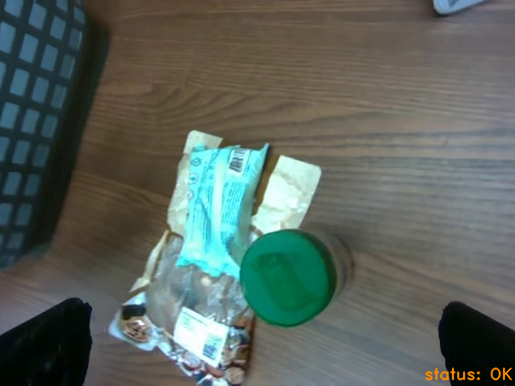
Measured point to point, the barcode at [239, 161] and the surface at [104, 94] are 10 inches apart.
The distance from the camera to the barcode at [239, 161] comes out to 13 inches.
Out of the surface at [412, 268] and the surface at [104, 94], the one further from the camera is the surface at [104, 94].
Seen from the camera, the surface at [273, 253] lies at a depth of 10 inches.
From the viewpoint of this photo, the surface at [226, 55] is 15 inches away.
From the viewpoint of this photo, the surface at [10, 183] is 16 inches away.
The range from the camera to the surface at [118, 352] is 16 inches.
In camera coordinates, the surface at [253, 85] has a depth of 14 inches.
